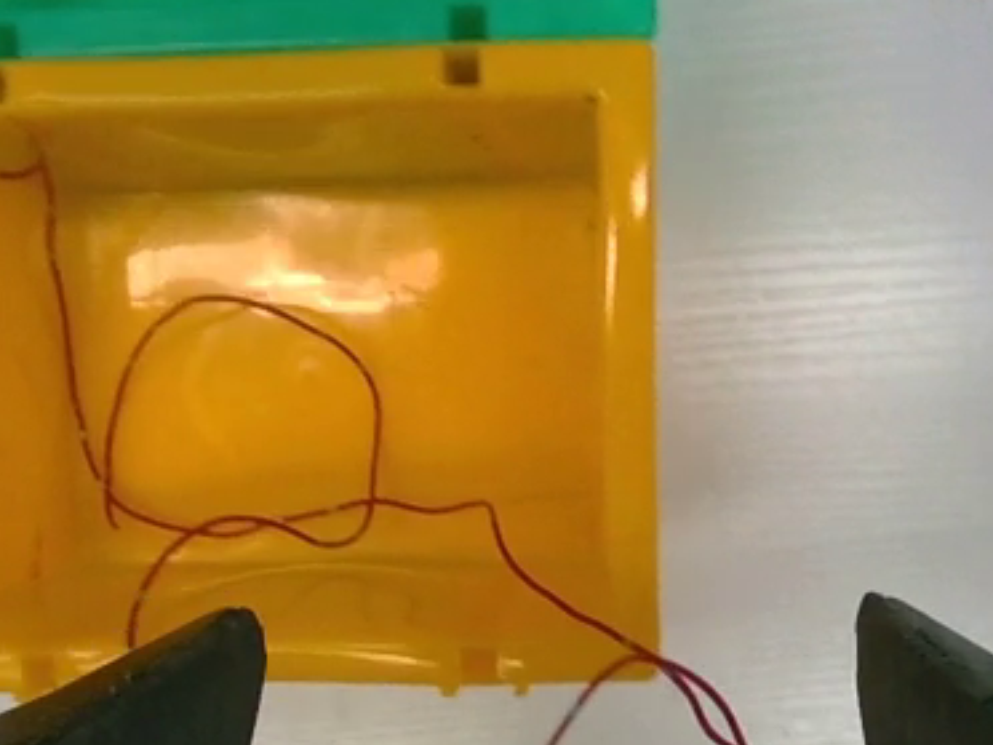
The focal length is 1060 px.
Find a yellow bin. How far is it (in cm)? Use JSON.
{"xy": [441, 204], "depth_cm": 26.8}
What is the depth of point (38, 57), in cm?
19.5
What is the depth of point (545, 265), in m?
0.270
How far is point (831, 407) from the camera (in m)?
0.275
